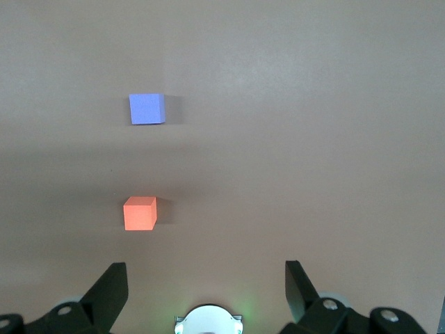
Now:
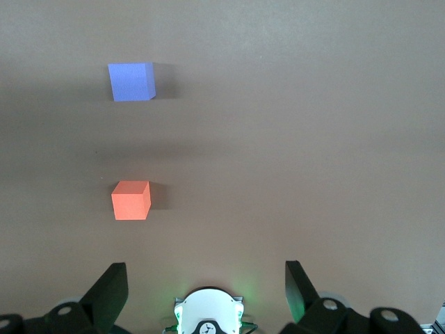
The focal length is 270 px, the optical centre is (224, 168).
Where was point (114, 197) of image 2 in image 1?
[125, 209]
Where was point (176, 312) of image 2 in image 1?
[176, 331]
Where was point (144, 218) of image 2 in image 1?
[151, 229]
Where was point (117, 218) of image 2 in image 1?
[126, 228]
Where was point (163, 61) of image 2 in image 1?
[173, 94]
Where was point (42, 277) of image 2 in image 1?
[49, 294]
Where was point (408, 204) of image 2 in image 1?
[390, 218]
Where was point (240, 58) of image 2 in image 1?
[235, 91]
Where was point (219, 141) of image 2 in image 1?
[218, 160]
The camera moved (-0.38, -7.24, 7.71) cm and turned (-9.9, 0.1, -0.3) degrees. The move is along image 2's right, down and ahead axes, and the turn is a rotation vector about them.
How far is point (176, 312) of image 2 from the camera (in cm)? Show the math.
In image 1: (176, 331)
Lens distortion: small
With the camera's turn undone = (176, 331) rotated by (9.9, -0.1, 0.3) degrees = (179, 273)
Parallax in y = 273 - 312 = -39 px
Pixels from centre = 273 - 168 = 105 px
Depth = (focal length * move down - pixels from centre * move ahead) / parallax = (270 * (-7.24) - 105 * 7.71) / (-39) = (-1954.8 - 809.55) / (-39) = -2764.35 / (-39) = 70.9 cm
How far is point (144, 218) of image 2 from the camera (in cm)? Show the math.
In image 1: (151, 229)
Lens distortion: small
With the camera's turn undone = (151, 229) rotated by (9.9, -0.1, 0.3) degrees = (152, 181)
Parallax in y = 181 - 218 = -37 px
Pixels from centre = 181 - 168 = 13 px
Depth = (focal length * move down - pixels from centre * move ahead) / parallax = (270 * (-7.24) - 13 * 7.71) / (-37) = (-1954.8 - 100.23) / (-37) = -2055.03 / (-37) = 55.5 cm
